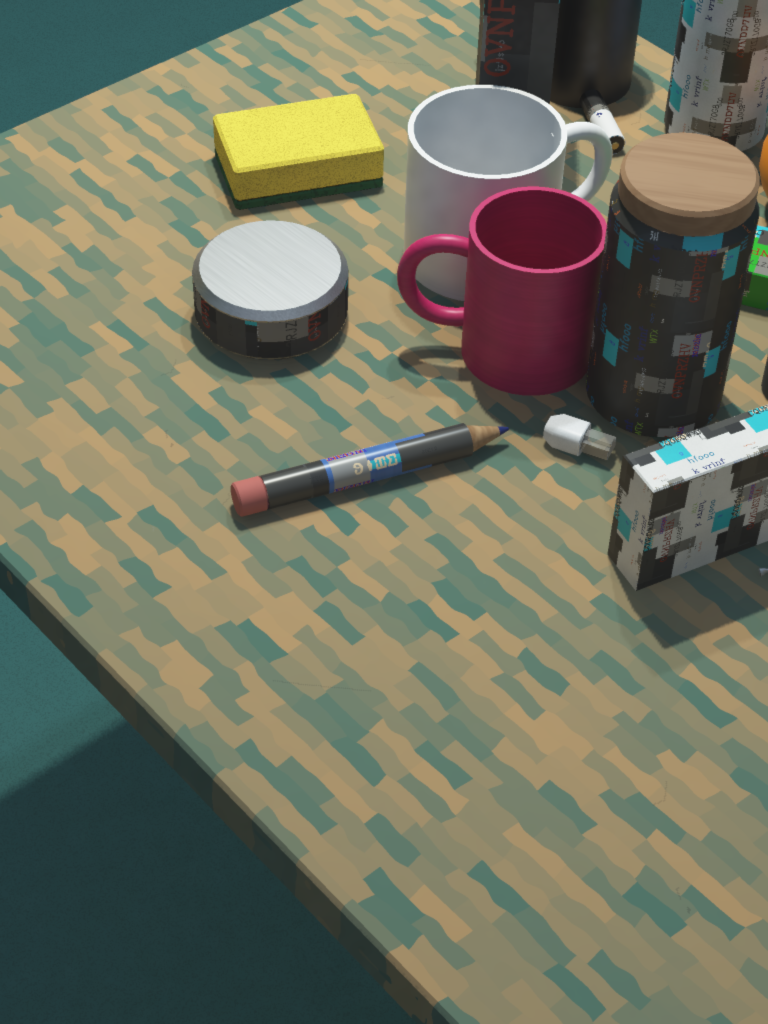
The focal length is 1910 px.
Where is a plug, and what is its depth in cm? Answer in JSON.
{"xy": [577, 437], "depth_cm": 98.1}
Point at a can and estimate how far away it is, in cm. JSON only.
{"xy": [270, 290], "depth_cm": 102.4}
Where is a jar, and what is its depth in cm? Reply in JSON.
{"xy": [672, 283], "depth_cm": 92.0}
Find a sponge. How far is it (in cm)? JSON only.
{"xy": [298, 151], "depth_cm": 111.9}
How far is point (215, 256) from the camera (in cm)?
104.2
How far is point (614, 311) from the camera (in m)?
0.95
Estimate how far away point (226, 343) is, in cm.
103.2
